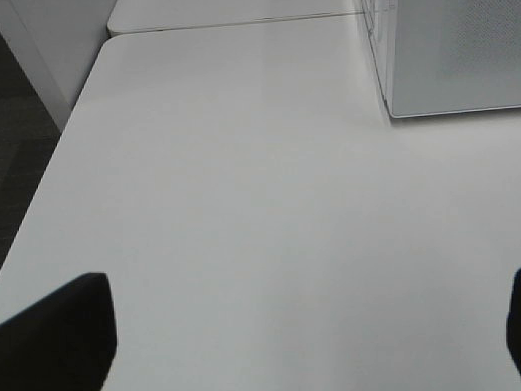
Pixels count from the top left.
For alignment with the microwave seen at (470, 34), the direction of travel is right.
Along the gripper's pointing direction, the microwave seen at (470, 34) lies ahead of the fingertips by 36.1 centimeters.
